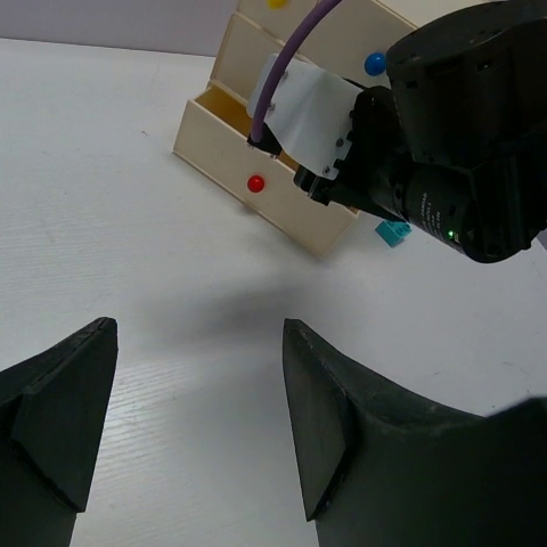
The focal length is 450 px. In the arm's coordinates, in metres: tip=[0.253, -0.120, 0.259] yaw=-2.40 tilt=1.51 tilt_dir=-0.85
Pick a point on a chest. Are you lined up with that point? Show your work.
Chest: pixel (300, 214)
Spot straight below the gripper: (103, 477)
Offset right in the image ≈ 0.173 m
Offset up in the image ≈ 0.279 m
Image right, in the arm's axes = (cos(yaw), sin(yaw)) = (cos(-2.40), sin(-2.40)) = (-0.737, -0.675)
Image up, in the arm's axes = (-sin(yaw), cos(yaw)) = (0.675, -0.737)
Move = offset right × image right + offset up × image up = 0.173 × (-0.737, -0.675) + 0.279 × (0.675, -0.737) = (0.061, -0.322) m
New position = tip + move = (0.253, -0.120) + (0.061, -0.322) = (0.314, -0.442) m
Length of the move = √(0.061² + (-0.322)²) = 0.328 m
Lined up (within 0.02 m)? 0.328 ≥ 0.02, so no
